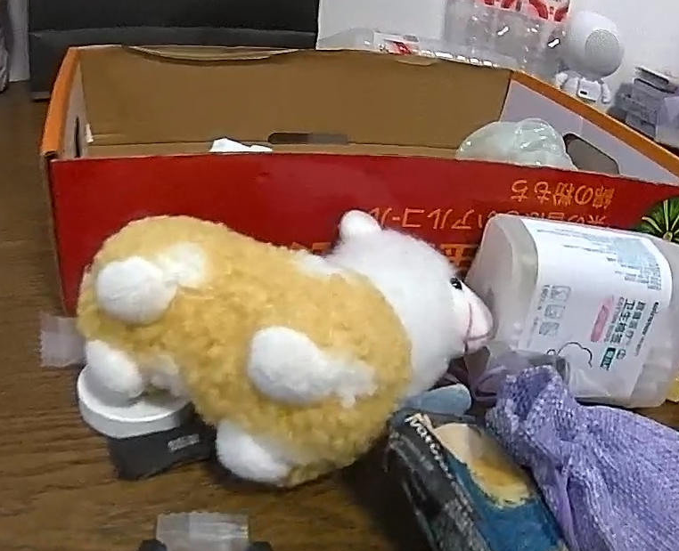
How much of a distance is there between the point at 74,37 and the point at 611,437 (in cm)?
53.1

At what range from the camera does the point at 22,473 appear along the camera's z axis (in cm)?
18.2

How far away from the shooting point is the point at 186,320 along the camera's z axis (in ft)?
0.588

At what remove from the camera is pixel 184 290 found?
0.594ft

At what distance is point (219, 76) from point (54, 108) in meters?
0.193

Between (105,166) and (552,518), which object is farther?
(105,166)

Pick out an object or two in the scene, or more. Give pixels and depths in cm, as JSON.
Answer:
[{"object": "purple pouch", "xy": [675, 502], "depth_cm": 18.3}, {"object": "red cardboard box", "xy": [302, 206], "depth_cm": 25.4}, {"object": "blue-yellow packet", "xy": [480, 512], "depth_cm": 17.1}, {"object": "plush toy", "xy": [258, 352], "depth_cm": 16.5}, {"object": "white jar", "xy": [596, 297], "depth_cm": 22.4}]

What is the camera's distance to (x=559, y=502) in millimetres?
177

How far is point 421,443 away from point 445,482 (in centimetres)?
1.3

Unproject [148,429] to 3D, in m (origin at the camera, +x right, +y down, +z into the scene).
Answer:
(-0.060, 0.048, 0.199)

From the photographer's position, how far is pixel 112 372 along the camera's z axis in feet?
0.621

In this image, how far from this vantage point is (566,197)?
0.291 m

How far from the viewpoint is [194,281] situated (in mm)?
182

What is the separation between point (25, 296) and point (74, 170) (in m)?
0.080

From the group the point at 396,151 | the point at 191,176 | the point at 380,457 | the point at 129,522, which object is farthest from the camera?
the point at 396,151

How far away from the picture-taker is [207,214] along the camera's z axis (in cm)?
24.3

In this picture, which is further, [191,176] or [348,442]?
[191,176]

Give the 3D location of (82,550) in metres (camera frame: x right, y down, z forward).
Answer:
(-0.070, 0.075, 0.162)
